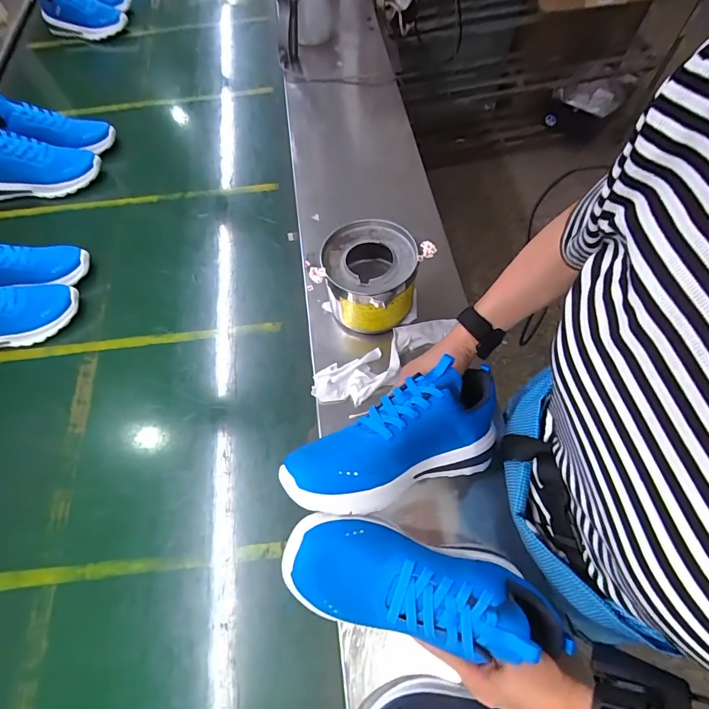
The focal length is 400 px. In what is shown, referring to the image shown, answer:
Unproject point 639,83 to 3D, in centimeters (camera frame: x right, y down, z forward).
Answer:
(110.8, -105.1, 156.3)

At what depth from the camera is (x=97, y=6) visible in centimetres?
112.2

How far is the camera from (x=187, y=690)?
47.1cm

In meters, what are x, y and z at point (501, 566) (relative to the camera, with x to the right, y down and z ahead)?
(0.152, 0.219, 0.415)

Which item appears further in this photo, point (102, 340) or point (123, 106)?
point (123, 106)

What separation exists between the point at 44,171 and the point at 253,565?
34.32 inches

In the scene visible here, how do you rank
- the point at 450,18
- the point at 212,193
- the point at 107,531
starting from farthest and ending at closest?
1. the point at 450,18
2. the point at 212,193
3. the point at 107,531

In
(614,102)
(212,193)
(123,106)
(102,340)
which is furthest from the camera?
(614,102)

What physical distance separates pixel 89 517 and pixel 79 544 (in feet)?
0.109

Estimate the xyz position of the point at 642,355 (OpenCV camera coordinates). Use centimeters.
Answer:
(16.5, 0.0, 23.2)

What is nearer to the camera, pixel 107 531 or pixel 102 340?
pixel 107 531

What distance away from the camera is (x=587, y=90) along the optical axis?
154.8 cm

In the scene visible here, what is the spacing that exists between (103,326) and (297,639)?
58.6 centimetres

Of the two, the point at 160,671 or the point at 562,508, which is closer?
the point at 562,508

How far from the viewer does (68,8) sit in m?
1.090

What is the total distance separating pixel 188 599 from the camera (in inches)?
20.20

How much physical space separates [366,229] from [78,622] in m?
0.654

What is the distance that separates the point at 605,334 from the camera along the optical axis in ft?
0.850

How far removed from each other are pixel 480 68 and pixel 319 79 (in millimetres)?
949

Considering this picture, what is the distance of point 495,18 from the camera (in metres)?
1.375

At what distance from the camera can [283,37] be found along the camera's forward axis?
3.143 feet

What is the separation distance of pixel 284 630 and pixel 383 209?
1.436 meters

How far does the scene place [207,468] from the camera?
593 millimetres
